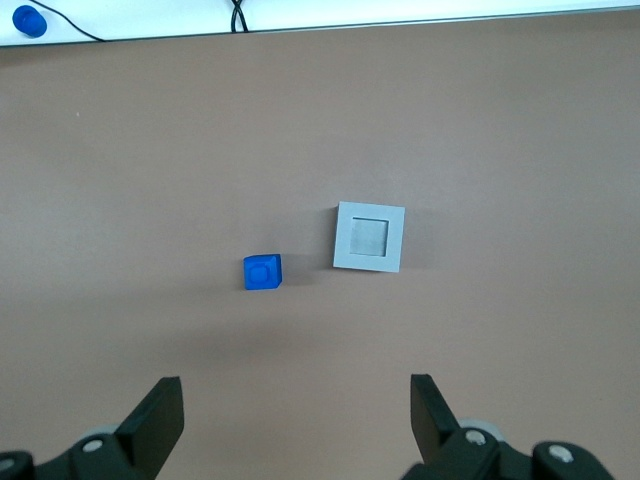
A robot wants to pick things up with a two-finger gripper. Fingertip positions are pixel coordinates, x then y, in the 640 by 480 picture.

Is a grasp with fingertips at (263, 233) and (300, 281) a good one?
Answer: No

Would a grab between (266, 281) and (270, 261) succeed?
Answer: No

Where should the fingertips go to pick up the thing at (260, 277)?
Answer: [[240, 272], [286, 270]]

